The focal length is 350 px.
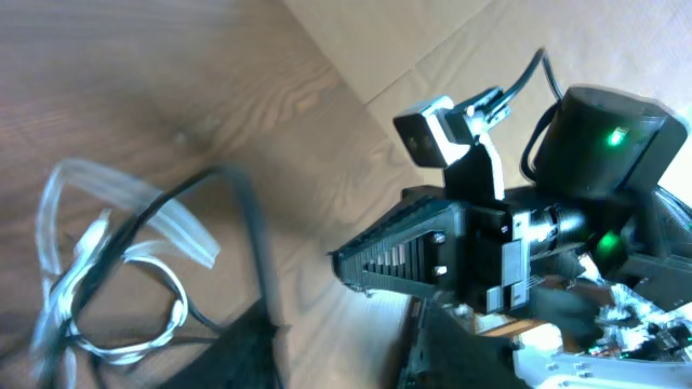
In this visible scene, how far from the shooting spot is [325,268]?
499 mm

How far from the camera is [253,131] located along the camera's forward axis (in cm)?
53.7

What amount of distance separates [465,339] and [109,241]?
1.125 ft

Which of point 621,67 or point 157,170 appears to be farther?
point 621,67

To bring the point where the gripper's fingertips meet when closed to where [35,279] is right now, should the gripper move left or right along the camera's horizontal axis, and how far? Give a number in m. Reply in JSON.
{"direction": "left", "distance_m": 0.239}

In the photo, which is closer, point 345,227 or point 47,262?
point 47,262

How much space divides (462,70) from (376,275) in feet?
2.286

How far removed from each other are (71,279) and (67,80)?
0.712ft

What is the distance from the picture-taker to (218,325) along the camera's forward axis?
0.349 m

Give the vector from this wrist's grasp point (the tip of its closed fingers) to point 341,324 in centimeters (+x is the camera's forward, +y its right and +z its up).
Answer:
(37.1, -1.0, -14.0)

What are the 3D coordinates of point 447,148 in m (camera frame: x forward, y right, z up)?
(0.216, 0.060, 0.028)

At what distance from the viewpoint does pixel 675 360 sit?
1.121 feet

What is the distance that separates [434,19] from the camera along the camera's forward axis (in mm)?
752

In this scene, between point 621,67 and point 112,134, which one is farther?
point 621,67

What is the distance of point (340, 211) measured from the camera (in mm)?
593

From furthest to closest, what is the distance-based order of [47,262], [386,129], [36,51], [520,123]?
[386,129] → [520,123] → [36,51] → [47,262]

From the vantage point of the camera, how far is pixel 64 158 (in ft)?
1.060

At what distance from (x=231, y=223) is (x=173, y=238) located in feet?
0.246

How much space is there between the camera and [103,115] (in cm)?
37.3

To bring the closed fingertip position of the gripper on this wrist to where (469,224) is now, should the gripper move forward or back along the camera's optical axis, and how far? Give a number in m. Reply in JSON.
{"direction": "forward", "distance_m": 0.115}

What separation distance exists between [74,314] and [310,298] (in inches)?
9.79

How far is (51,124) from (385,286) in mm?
350

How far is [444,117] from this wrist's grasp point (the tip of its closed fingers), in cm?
15.4

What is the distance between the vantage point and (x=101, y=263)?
0.990ft

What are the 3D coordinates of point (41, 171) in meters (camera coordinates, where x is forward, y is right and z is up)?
(0.304, -0.270, 0.020)

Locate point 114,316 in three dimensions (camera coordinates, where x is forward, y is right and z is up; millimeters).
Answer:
(290, -196, -101)

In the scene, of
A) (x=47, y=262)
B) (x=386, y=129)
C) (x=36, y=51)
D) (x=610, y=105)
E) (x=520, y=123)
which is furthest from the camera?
(x=386, y=129)
